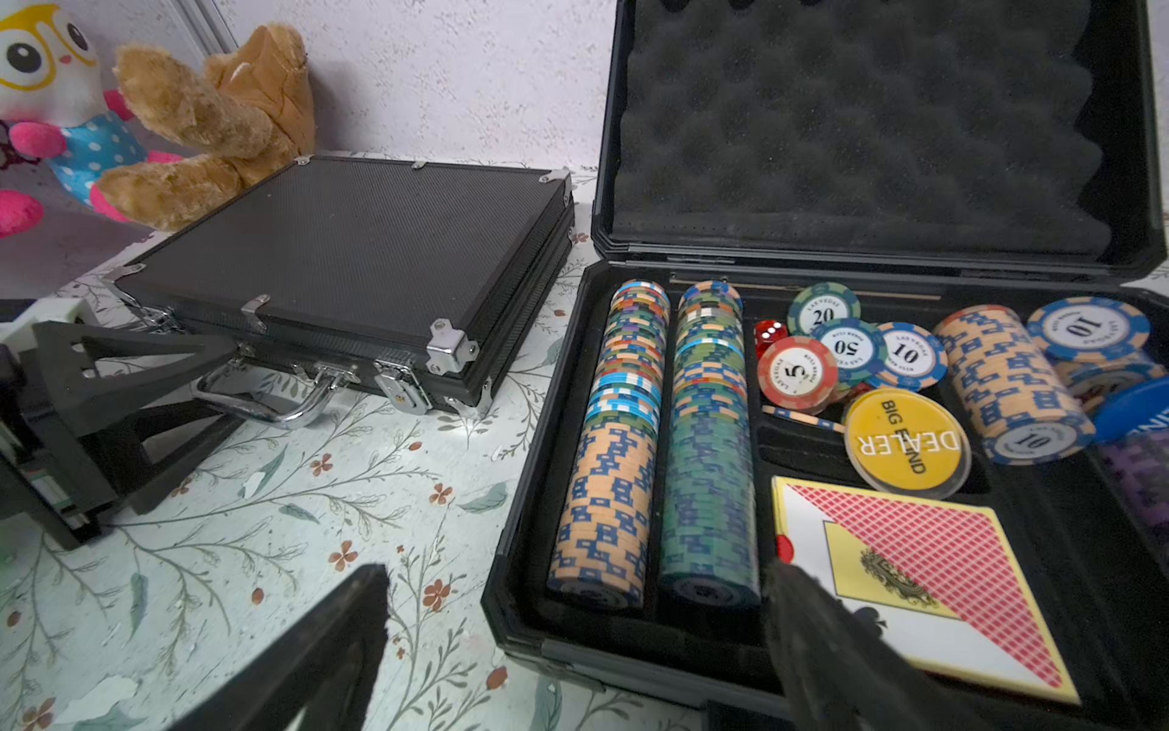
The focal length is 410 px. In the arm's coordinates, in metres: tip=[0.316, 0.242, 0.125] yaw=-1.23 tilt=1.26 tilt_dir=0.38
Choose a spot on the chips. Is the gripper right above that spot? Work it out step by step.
Chips: pixel (607, 443)
Spot straight below the gripper: (605, 655)
Error right in the image ≈ 0.004 m
Error up in the image ≈ 0.078 m
Image right, in the arm's axes = (cos(yaw), sin(yaw)) = (cos(-1.23), sin(-1.23)) = (0.334, -0.942)
Image up, in the arm's axes = (-sin(yaw), cos(yaw)) = (0.942, 0.334)
Move = error right × image right + error up × image up = 0.004 × (0.334, -0.942) + 0.078 × (0.942, 0.334) = (0.075, 0.022) m
Target = tip + move = (0.316, 0.242) + (0.075, 0.022) = (0.391, 0.264) m
Length of the move = √(0.075² + 0.022²) = 0.078 m
Lined up (within 0.02 m)? 0.078 ≥ 0.02, so no
